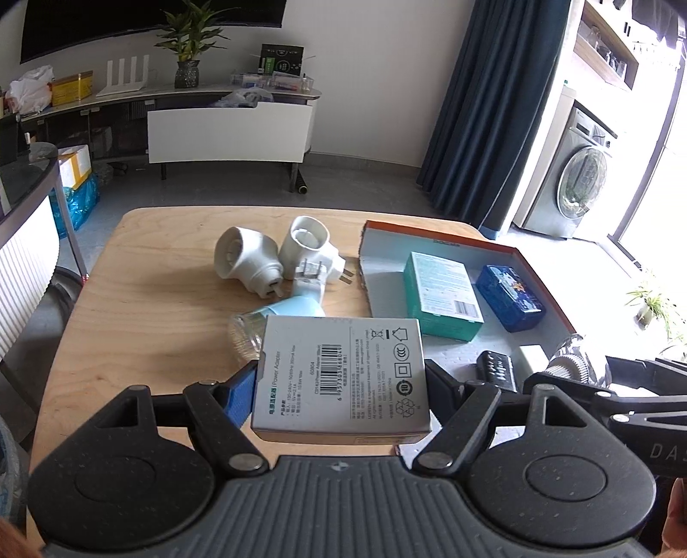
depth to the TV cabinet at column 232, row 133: 94.6 centimetres
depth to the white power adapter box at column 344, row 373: 12.3 centimetres
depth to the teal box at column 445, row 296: 29.8 centimetres
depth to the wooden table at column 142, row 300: 25.9 centimetres
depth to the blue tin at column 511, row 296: 32.2 centimetres
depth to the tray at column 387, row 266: 36.7 centimetres
